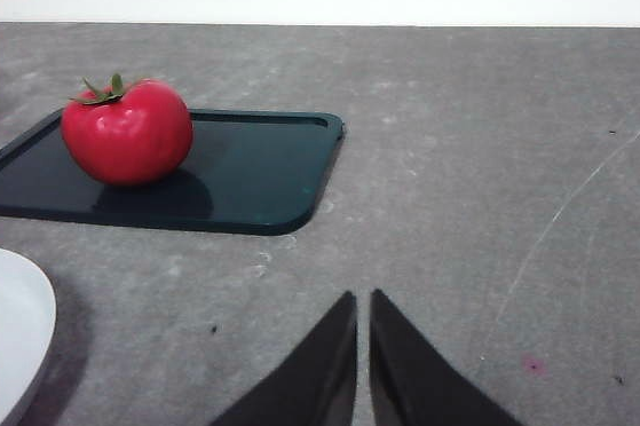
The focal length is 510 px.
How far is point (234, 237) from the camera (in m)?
0.33
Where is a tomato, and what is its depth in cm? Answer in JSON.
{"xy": [128, 134], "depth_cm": 34.1}
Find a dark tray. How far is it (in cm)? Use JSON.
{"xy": [253, 173], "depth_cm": 38.9}
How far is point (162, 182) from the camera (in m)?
0.38
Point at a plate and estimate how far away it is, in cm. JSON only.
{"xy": [22, 302], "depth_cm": 27.9}
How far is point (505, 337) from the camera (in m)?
0.26
